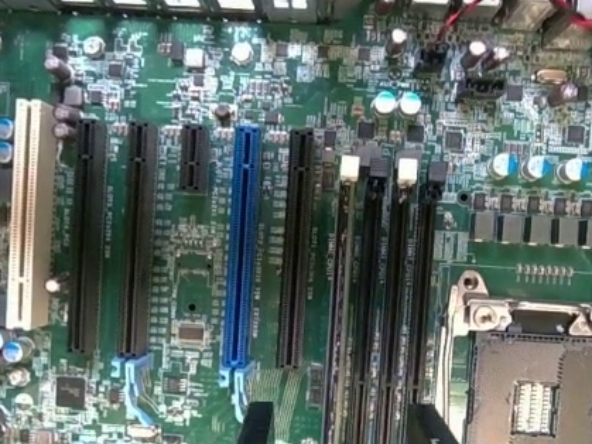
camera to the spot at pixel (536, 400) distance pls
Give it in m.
Depth: 0.209 m.
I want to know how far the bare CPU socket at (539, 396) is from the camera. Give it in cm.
Somewhere near 20.9 cm.
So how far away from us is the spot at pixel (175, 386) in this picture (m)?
Close to 0.217 m.
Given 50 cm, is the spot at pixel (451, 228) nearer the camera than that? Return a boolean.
True
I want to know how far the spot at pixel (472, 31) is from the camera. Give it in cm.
Around 21.6 cm.
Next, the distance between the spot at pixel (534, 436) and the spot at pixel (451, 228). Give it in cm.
Estimated: 8.7 cm.
